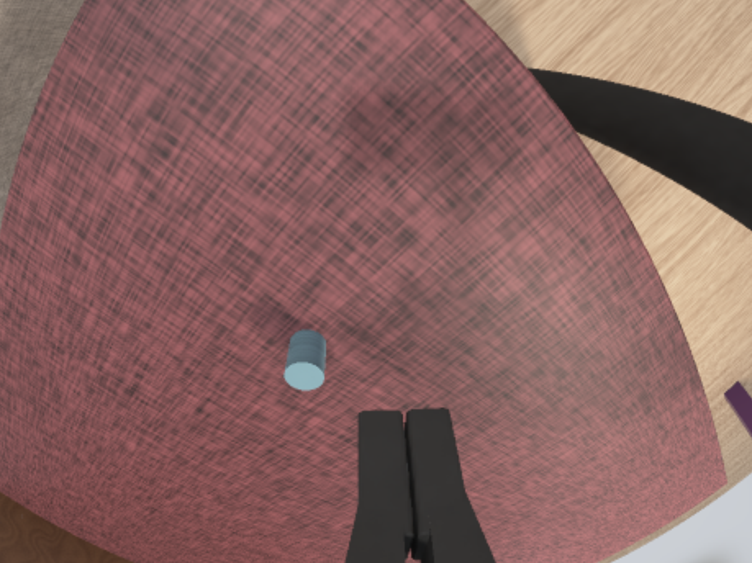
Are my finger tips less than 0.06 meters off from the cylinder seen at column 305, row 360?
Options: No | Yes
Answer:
No
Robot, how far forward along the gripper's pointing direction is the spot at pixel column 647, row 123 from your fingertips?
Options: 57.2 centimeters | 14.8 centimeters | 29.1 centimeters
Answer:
29.1 centimeters
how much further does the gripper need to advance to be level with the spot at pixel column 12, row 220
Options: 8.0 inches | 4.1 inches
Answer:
4.1 inches
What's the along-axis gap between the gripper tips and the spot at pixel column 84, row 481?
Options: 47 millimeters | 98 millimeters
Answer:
98 millimeters
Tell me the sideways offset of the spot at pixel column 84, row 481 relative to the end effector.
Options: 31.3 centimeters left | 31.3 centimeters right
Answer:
31.3 centimeters left
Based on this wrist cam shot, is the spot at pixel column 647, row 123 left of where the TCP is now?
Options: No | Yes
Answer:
No
